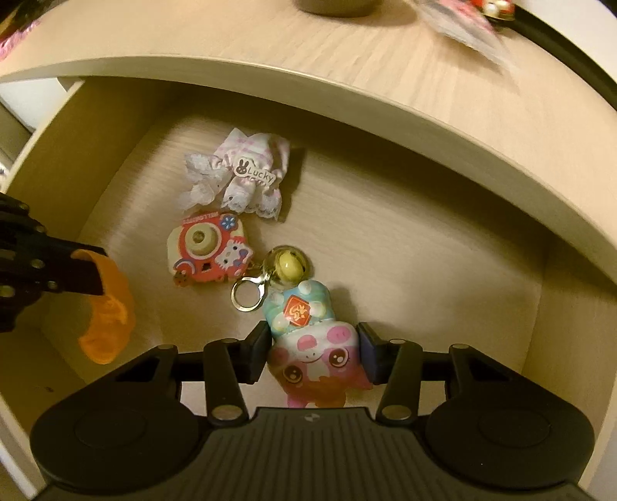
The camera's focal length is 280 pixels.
Pixel 214,310 is how far from the camera (millimetres)? Format: JSON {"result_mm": 179}
Estimate depth: pixel 209,179. Use millimetres. Format: JSON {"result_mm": 180}
Depth to pixel 131,244, please. Use millimetres. Format: JSON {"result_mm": 189}
What's the extra depth of pixel 374,222 beyond pixel 538,113 (millimetres)? Format: JSON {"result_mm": 103}
